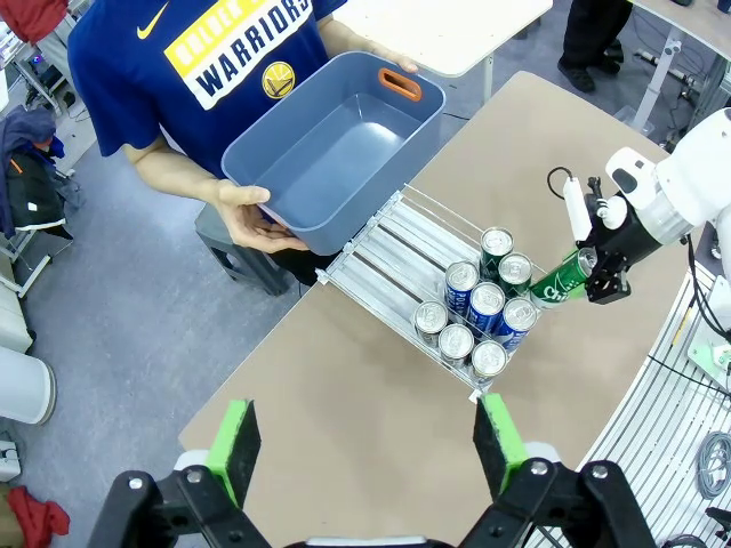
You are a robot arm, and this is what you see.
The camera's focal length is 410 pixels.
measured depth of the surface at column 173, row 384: 1710 millimetres
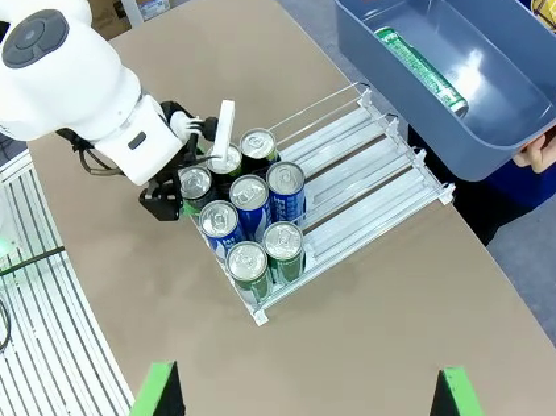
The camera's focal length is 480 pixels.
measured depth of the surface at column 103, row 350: 815 millimetres
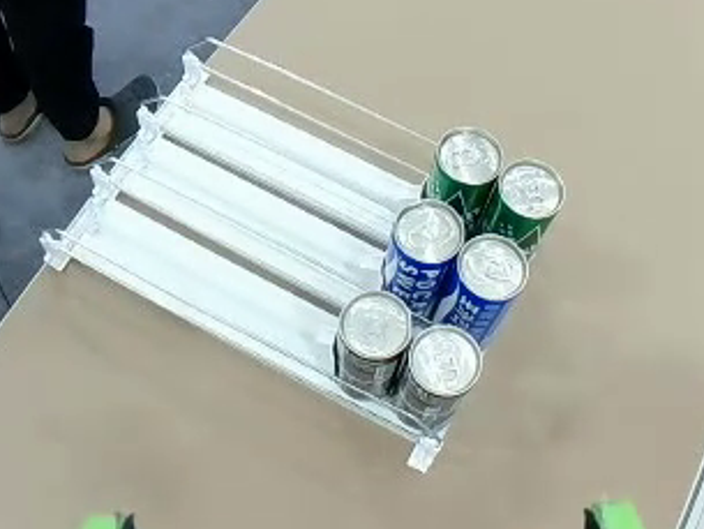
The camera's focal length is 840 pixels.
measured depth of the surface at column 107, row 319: 697 millimetres
